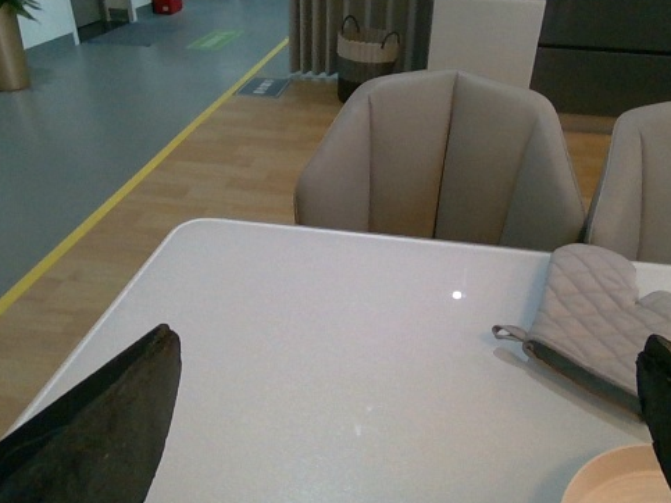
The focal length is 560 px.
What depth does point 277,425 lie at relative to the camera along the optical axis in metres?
0.518

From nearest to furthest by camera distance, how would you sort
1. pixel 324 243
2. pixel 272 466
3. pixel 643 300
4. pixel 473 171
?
pixel 272 466 → pixel 643 300 → pixel 324 243 → pixel 473 171

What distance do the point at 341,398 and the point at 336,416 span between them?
0.078 feet

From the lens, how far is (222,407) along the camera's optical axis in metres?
0.537

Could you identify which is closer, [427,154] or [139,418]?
[139,418]

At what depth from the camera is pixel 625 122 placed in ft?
2.709

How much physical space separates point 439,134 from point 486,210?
5.90 inches

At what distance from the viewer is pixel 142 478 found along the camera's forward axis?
9.1 cm

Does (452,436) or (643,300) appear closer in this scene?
(452,436)

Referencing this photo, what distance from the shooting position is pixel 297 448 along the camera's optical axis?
0.497m

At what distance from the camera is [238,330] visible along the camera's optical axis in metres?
0.634

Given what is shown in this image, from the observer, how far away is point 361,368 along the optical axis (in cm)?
58.1

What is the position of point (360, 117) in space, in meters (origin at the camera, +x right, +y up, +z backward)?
(0.041, 0.218, -0.895)

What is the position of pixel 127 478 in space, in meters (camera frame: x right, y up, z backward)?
(-0.031, -0.034, -0.084)

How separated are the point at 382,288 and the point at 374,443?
23.6 cm

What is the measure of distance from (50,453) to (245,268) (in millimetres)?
672

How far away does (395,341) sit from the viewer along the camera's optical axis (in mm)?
615

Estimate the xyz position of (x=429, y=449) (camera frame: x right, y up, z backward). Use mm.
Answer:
(84, -175, -494)

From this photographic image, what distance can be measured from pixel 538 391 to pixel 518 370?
0.102 ft

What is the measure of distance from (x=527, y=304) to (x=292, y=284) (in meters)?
0.291

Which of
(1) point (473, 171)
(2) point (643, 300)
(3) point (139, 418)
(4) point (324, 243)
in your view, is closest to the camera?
(3) point (139, 418)

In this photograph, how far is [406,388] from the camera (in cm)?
55.7

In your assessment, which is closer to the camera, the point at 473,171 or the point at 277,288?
the point at 277,288
